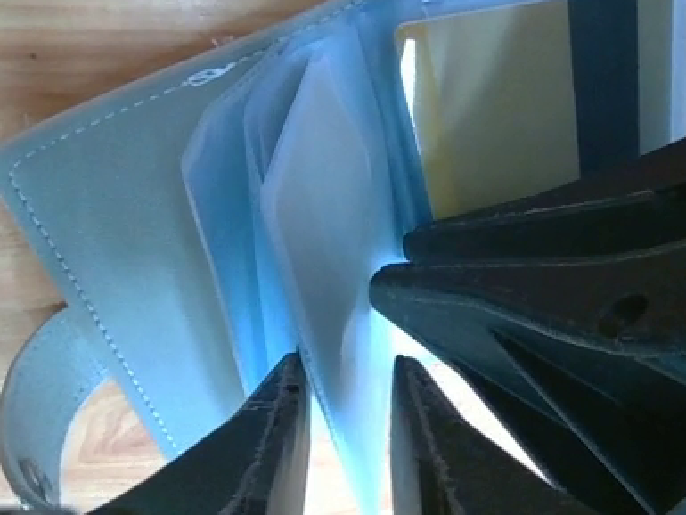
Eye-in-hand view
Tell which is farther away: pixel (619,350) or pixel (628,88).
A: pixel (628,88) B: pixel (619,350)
A
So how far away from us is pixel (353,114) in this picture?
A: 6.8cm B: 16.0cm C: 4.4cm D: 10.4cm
B
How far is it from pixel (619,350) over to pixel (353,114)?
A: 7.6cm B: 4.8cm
A
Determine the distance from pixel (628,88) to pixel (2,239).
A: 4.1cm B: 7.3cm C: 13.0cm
C
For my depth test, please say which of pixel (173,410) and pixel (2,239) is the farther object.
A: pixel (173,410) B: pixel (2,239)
A
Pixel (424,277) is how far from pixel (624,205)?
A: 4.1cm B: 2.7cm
A
